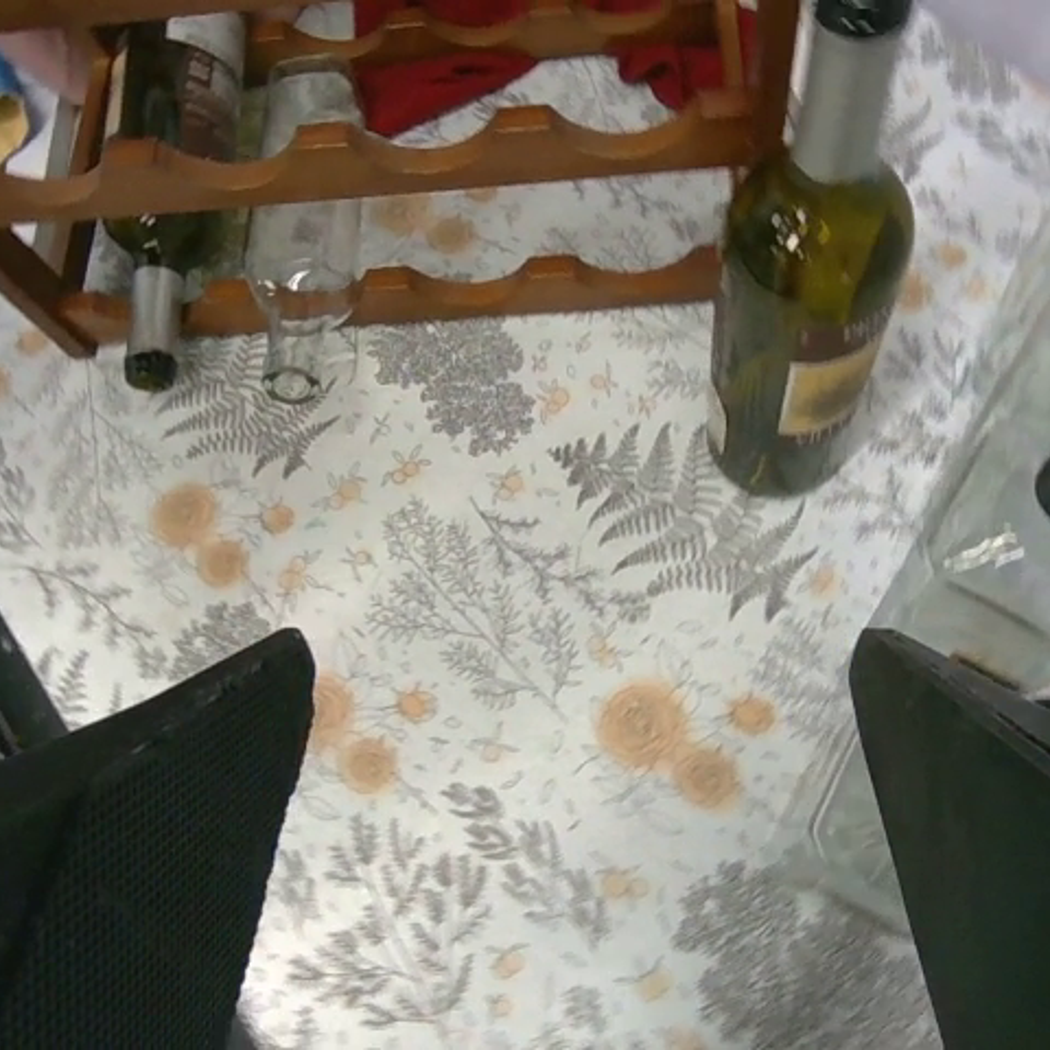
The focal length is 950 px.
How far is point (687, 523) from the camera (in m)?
0.519
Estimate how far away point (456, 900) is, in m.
0.457
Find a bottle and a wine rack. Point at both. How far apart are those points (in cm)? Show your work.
Bottle: pixel (817, 224), depth ~ 33.4 cm
Wine rack: pixel (114, 180), depth ~ 45.7 cm
Gap across the image ~ 31.8 cm
Depth gap = 45.7 - 33.4 = 12.3 cm
Total distance = sqrt(gap across the image**2 + depth gap**2) = sqrt(31.8**2 + 12.3**2) = 34.1 cm
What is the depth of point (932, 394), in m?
0.535
